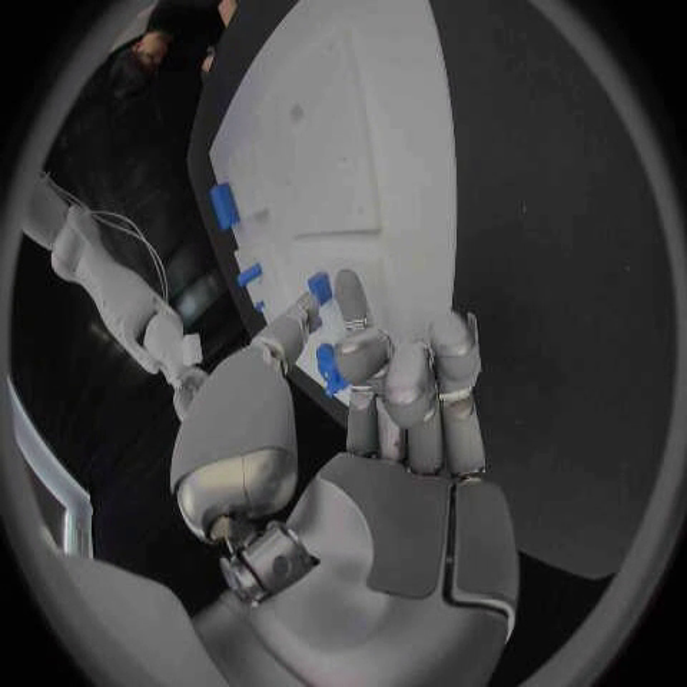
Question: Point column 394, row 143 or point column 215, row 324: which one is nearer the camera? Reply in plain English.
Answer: The nearer one is point column 394, row 143.

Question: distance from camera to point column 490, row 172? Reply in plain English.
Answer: About 6.5 cm from the camera.

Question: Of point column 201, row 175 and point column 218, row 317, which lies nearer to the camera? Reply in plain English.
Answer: Point column 201, row 175, by the look of it.

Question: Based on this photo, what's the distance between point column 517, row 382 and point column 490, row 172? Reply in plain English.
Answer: Looks like 11.1 cm.

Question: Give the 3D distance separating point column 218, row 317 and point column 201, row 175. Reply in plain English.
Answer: roughly 83.4 cm

